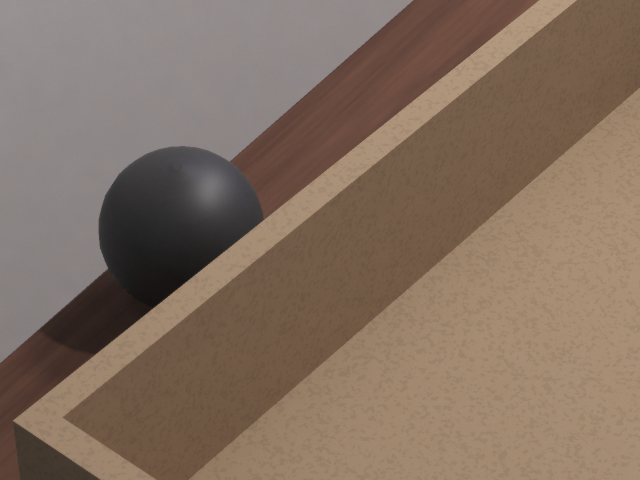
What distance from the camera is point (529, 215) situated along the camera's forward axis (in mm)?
859

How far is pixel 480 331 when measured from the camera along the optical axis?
816 millimetres

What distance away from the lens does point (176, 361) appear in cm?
72.7

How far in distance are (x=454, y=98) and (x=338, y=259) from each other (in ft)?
0.22

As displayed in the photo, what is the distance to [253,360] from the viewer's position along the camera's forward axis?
2.512 ft

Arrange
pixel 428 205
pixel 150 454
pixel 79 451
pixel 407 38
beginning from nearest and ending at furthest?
pixel 79 451, pixel 150 454, pixel 428 205, pixel 407 38

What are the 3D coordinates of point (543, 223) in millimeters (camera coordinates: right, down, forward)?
(80, -6, 856)

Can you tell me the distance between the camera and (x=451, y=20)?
946mm

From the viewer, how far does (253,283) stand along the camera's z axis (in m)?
0.74

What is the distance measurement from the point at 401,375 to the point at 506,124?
0.326 feet

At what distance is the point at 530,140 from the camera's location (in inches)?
33.68

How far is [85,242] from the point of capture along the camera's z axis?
1.41 metres

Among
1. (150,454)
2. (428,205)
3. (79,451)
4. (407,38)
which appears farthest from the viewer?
(407,38)

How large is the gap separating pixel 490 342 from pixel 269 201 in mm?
107

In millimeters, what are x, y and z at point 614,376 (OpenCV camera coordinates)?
(99, 46, 801)

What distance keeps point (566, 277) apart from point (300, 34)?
2.330 feet

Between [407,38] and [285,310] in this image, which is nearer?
[285,310]

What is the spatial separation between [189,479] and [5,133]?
1.830 feet

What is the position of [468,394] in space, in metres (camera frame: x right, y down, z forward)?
(0.049, 0.051, 0.795)

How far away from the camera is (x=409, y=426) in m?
0.78

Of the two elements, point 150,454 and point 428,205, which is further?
point 428,205

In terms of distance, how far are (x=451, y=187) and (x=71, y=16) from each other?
1.708 feet
